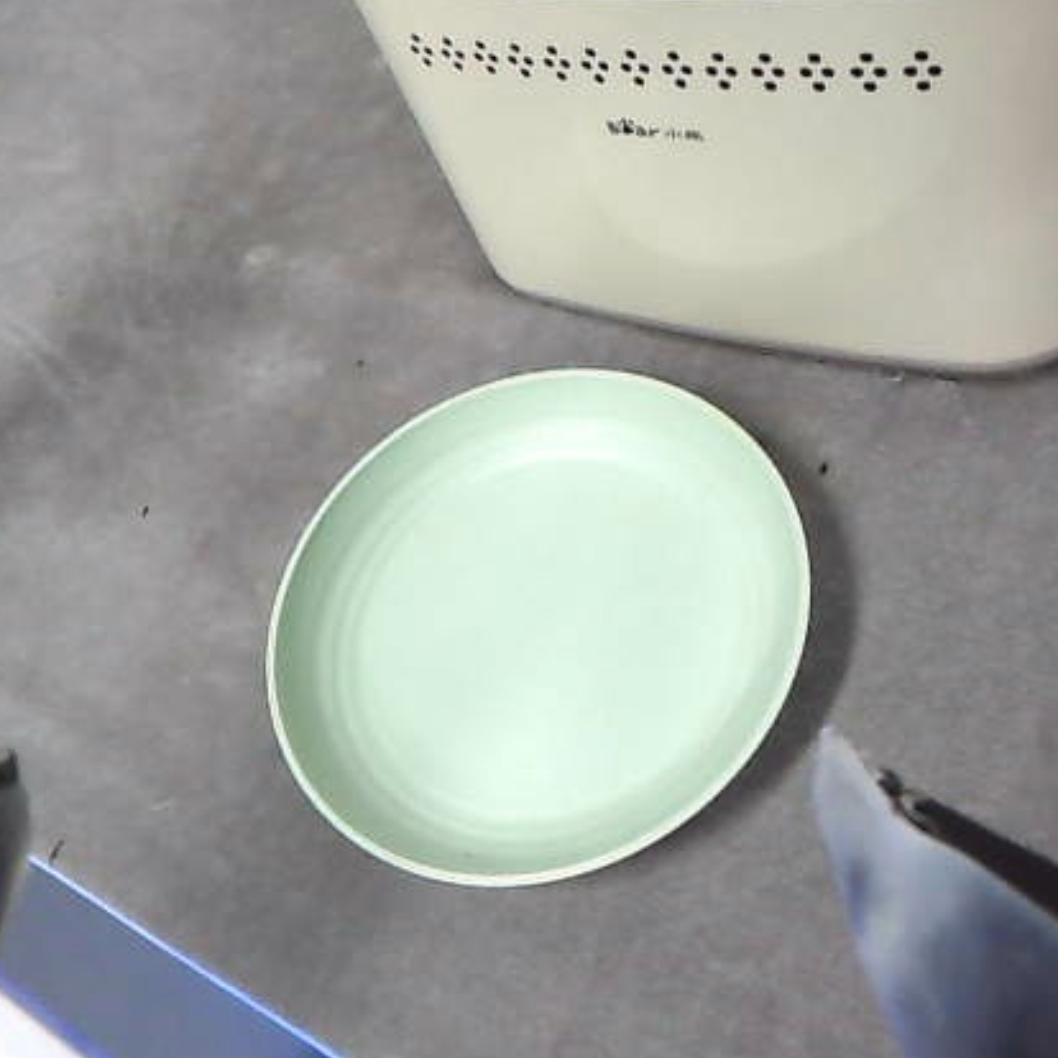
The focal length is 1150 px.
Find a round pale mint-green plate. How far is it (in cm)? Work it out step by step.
Location: (535, 640)
Edge pixels: (284, 754), (792, 500)
Apparent span = sqrt((792 - 284)^2 + (754 - 500)^2) = 568 px
True span ≈ 19.5 cm
Depth = focal length * true span / apparent span = 1150 * 19.5 / 568 = 39.5 cm
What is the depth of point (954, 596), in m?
0.370
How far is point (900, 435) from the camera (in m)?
0.403
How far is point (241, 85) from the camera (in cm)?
66.0
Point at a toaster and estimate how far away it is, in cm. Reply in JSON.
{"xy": [893, 157], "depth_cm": 31.6}
